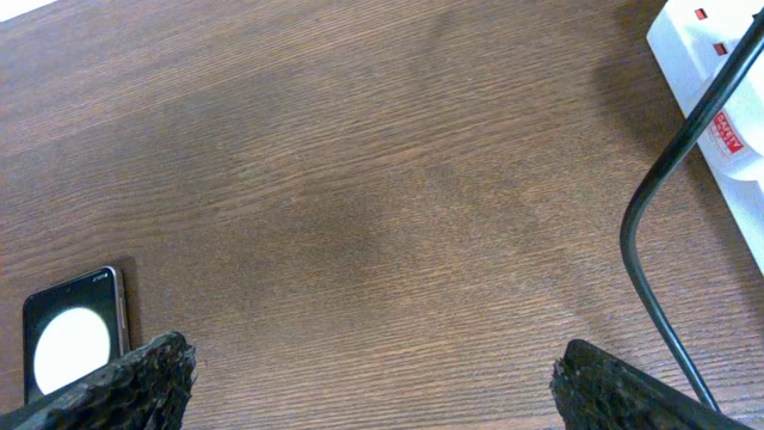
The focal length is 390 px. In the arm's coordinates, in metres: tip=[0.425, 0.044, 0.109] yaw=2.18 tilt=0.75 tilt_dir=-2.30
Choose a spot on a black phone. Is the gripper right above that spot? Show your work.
Black phone: at (75, 315)
Spot straight below the gripper: (424, 343)
Gap right in the picture: about -0.220 m
Gap up in the picture: about 0.013 m
Picture right, in the arm's axes = (cos(yaw), sin(yaw)) = (cos(2.18), sin(2.18)) = (-0.572, 0.820)
Picture up, in the arm's axes = (-sin(yaw), cos(yaw)) = (-0.820, -0.572)
Move = gap right * picture right + gap up * picture up = -0.220 * (-0.572, 0.820) + 0.013 * (-0.820, -0.572) = (0.115, -0.188) m
Goal = tip + move = (0.425, 0.044) + (0.115, -0.188) = (0.540, -0.144) m
Length of the move = sqrt(0.115^2 + (-0.188)^2) = 0.220 m
Lined up (within 0.02 m)? 0.220 >= 0.02, so no
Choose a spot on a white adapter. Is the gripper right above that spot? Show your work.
White adapter: at (698, 28)
Spot straight below the gripper: (424, 343)
Gap right in the picture: about 0.144 m
Gap up in the picture: about 0.153 m
Picture right, in the arm's axes = (cos(yaw), sin(yaw)) = (cos(2.18), sin(2.18)) = (-0.572, 0.820)
Picture up, in the arm's axes = (-sin(yaw), cos(yaw)) = (-0.820, -0.572)
Move = gap right * picture right + gap up * picture up = 0.144 * (-0.572, 0.820) + 0.153 * (-0.820, -0.572) = (-0.208, 0.031) m
Goal = tip + move = (0.425, 0.044) + (-0.208, 0.031) = (0.217, 0.075) m
Length of the move = sqrt((-0.208)^2 + 0.031^2) = 0.210 m
Lined up (within 0.02 m)? 0.210 >= 0.02, so no
